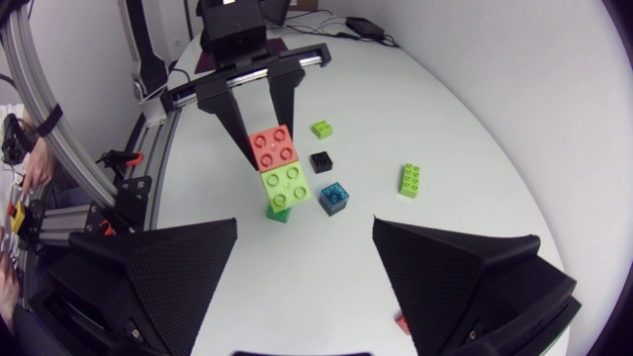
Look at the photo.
| the spot at pixel (144,305) / the spot at pixel (428,29) distance (inches) | 40.1 |
| the spot at pixel (428,29) camera depth (inches) | 26.9 |
| the spot at pixel (326,56) distance from lens (inches) | 7.9 |
| the spot at pixel (391,308) depth (from camera) (inches) | 10.2 |
| sensor-to-spot at pixel (215,173) distance (inches) | 15.6 |
